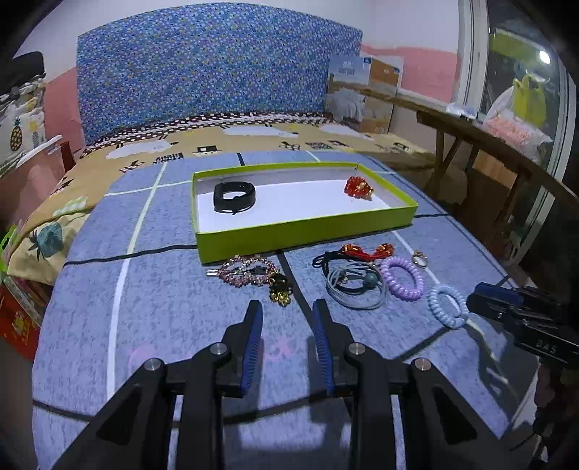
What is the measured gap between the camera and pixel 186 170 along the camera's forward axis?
1.171 ft

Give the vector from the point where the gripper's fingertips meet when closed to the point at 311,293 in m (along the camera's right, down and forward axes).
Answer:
(0.020, 0.002, 0.049)

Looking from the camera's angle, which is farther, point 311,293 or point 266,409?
point 311,293

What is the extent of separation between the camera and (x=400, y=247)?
9.42 inches

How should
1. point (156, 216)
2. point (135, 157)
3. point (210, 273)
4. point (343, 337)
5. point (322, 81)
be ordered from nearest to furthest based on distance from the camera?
1. point (343, 337)
2. point (210, 273)
3. point (156, 216)
4. point (135, 157)
5. point (322, 81)

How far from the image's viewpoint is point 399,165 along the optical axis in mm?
713

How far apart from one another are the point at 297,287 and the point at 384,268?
87 millimetres

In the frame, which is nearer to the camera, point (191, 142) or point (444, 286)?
point (444, 286)

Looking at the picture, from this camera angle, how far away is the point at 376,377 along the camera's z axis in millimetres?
61

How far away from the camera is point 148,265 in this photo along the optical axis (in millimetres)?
184

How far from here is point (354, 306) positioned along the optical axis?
169 millimetres

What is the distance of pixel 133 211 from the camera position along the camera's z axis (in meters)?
0.250

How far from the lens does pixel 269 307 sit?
166mm

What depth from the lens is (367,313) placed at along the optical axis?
0.168m

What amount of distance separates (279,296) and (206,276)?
6.6cm

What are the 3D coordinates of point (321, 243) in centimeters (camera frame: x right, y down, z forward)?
(3.6, -0.5, 22.9)

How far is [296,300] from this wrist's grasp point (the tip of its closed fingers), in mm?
44

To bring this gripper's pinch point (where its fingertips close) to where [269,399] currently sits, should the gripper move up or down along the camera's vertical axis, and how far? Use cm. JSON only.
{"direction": "down", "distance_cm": 5.6}

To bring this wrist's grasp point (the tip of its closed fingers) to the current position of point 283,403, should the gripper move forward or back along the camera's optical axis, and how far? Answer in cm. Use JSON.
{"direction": "back", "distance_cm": 2.1}

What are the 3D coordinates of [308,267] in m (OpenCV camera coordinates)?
(0.021, 0.017, 0.203)

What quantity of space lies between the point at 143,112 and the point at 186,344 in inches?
56.27

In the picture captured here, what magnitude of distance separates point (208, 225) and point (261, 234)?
0.266 feet

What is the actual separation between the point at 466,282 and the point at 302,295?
0.207 metres

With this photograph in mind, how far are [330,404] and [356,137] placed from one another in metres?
1.204

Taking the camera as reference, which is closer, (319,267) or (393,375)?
(393,375)

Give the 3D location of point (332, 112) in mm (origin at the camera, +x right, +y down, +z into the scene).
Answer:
(323, -945, 1321)

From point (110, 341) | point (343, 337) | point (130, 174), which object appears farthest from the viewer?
point (130, 174)
